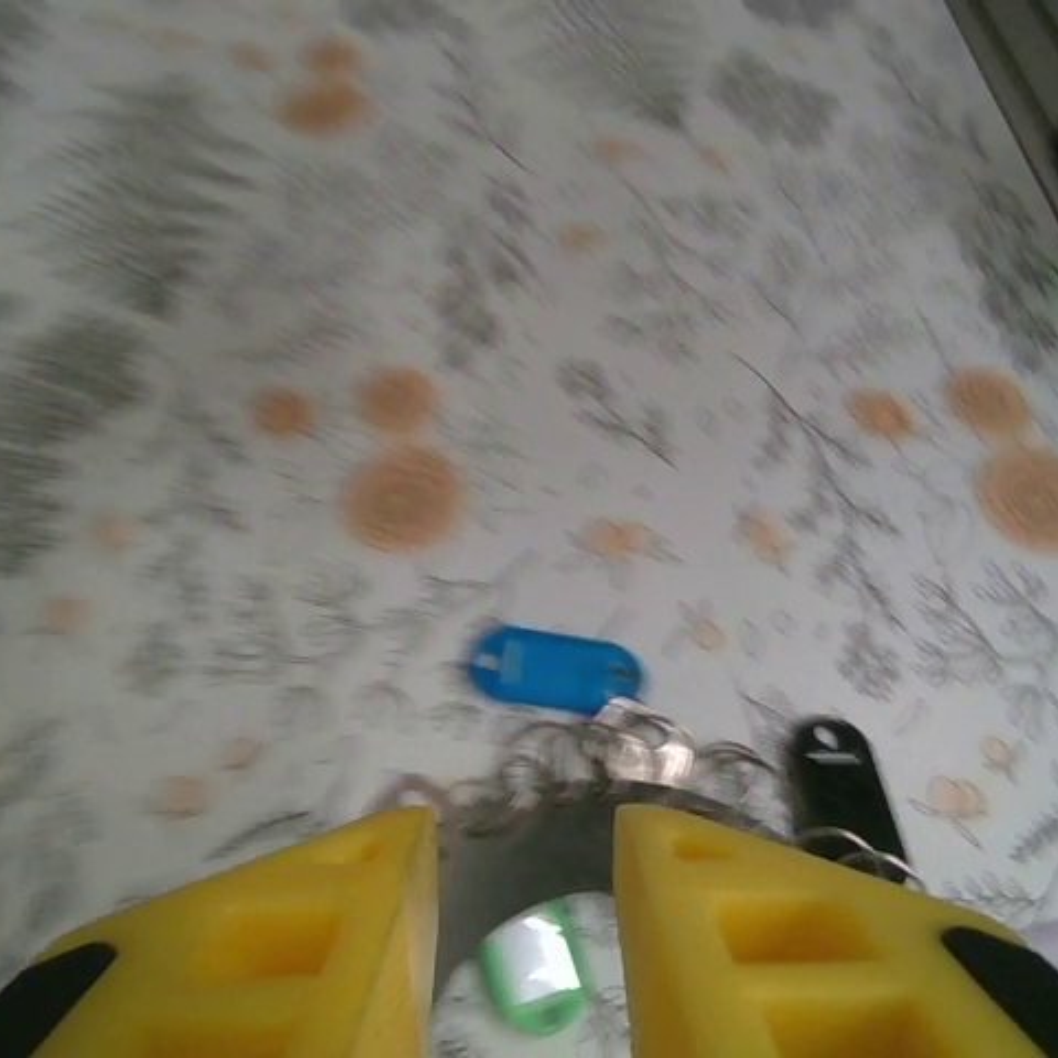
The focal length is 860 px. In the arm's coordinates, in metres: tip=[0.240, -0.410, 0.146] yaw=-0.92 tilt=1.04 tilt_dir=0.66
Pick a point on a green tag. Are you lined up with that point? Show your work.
Green tag: pixel (530, 970)
Spot straight below the gripper: (534, 980)
Gap right in the picture ≈ -0.001 m
Gap up in the picture ≈ 0.002 m
Picture right, in the arm's axes = (cos(yaw), sin(yaw)) = (cos(-0.92), sin(-0.92)) = (0.606, -0.796)
Picture up, in the arm's axes = (-sin(yaw), cos(yaw)) = (0.796, 0.606)
Move = gap right * picture right + gap up * picture up = -0.001 * (0.606, -0.796) + 0.002 * (0.796, 0.606) = (0.001, 0.002) m
New position = tip + move = (0.240, -0.410) + (0.001, 0.002) = (0.241, -0.408) m
Length of the move = sqrt(0.001^2 + 0.002^2) = 0.002 m
Lined up (within 0.02 m)? 0.002 < 0.02, so yes
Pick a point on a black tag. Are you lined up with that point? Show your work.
Black tag: pixel (834, 772)
Spot straight below the gripper: (534, 980)
Gap right in the picture ≈ 0.079 m
Gap up in the picture ≈ 0.047 m
Picture right, in the arm's axes = (cos(yaw), sin(yaw)) = (cos(-0.92), sin(-0.92)) = (0.606, -0.796)
Picture up, in the arm's axes = (-sin(yaw), cos(yaw)) = (0.796, 0.606)
Move = gap right * picture right + gap up * picture up = 0.079 * (0.606, -0.796) + 0.047 * (0.796, 0.606) = (0.085, -0.034) m
New position = tip + move = (0.240, -0.410) + (0.085, -0.034) = (0.325, -0.444) m
Length of the move = sqrt(0.085^2 + (-0.034)^2) = 0.092 m
Lined up (within 0.02 m)? 0.092 >= 0.02, so no
